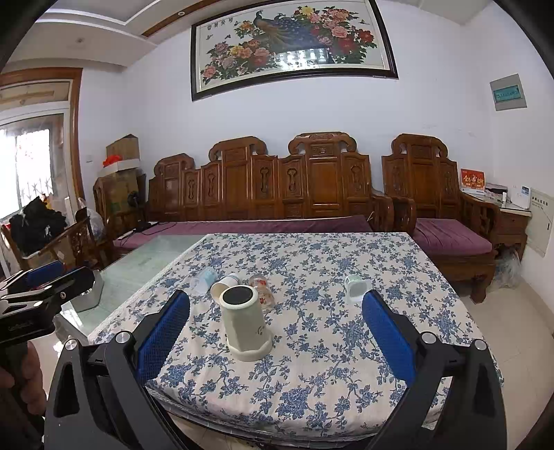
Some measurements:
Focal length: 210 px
[request] Please determine how far apart the surface at (180, 167) and the surface at (396, 216) are.
A) 1.2 m
B) 1.8 m
[reply] B
[request] How far back from the lens is the surface at (297, 93)?
A) 1.4 m
B) 0.8 m
[reply] A
[request] For this image, is the surface at (278, 95) less than 0.6 m away from the camera?
A) No
B) Yes
[reply] A
